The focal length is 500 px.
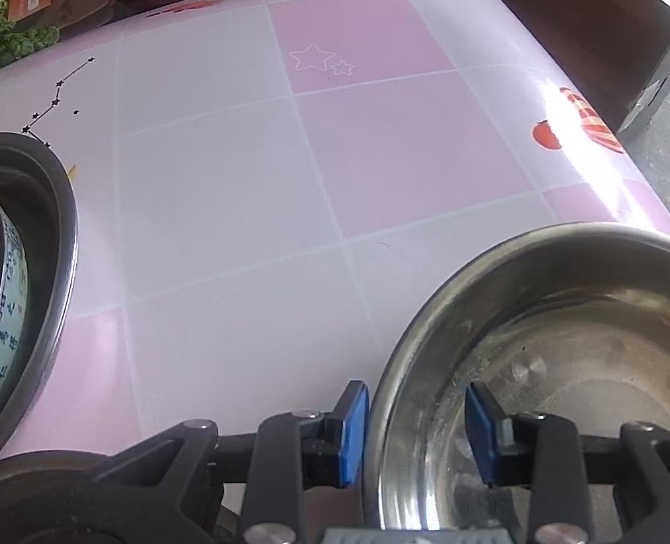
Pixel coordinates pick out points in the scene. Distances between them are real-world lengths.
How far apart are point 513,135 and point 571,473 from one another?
21.5cm

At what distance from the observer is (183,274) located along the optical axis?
0.209 metres

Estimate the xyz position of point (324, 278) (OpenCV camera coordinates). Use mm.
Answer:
(-4, 3, 208)

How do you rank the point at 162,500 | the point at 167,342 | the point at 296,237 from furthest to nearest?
1. the point at 296,237
2. the point at 167,342
3. the point at 162,500

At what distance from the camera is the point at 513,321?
166 millimetres

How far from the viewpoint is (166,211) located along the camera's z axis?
0.225 m

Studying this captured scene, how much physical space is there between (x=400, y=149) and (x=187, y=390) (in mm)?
152

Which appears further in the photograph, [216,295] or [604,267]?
[216,295]

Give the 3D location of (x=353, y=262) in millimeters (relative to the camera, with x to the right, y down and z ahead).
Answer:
(8, -4, 211)

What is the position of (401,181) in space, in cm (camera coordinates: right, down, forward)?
(3.1, -4.4, 23.2)

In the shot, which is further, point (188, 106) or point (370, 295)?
point (188, 106)

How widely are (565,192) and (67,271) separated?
22.7 centimetres

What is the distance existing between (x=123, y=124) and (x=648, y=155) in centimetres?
104.9

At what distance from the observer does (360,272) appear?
8.22 inches

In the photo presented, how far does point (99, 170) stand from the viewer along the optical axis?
0.776 feet

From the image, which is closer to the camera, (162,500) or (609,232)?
(162,500)

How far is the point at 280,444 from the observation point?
0.291ft

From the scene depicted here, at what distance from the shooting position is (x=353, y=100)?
10.18 inches

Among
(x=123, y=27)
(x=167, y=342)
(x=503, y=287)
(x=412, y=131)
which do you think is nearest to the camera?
(x=503, y=287)

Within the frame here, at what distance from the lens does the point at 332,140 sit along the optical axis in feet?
0.802

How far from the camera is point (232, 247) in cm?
21.5

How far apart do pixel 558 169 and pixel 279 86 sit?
0.160 metres

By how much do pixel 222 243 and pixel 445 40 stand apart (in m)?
0.194
